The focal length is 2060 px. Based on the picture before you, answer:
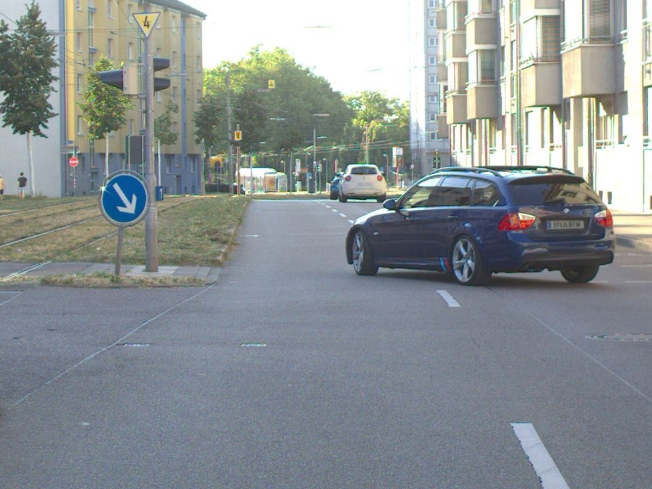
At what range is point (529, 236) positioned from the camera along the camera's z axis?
24.2m

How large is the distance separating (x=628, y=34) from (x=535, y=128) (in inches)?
943

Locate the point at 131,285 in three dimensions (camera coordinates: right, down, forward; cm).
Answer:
(-227, 47, 2398)

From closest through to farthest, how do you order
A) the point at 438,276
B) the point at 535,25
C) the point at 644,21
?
1. the point at 438,276
2. the point at 644,21
3. the point at 535,25

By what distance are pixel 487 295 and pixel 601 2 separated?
3164cm

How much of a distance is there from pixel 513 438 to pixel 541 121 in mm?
62701

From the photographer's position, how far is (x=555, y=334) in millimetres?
17823

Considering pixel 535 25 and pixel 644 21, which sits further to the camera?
pixel 535 25

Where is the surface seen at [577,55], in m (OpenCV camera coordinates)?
(7.71, -5.76, 63.10)

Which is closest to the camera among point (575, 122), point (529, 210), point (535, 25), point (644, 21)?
point (529, 210)

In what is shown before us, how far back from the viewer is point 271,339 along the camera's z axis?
1699 cm

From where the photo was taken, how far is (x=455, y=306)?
68.8ft

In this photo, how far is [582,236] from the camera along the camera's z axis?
945 inches

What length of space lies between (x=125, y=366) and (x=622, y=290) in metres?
10.6

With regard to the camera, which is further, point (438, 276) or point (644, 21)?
point (644, 21)

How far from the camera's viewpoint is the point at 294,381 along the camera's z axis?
1387cm

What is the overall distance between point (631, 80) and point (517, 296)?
3156cm

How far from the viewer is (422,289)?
23.9 metres

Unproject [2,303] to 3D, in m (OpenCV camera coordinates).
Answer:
(-3.29, 0.59, 20.94)

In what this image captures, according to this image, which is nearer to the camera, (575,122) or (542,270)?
(542,270)

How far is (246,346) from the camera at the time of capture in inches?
645

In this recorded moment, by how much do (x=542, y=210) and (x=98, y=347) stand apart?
29.0 feet

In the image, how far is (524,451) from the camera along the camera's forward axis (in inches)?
424
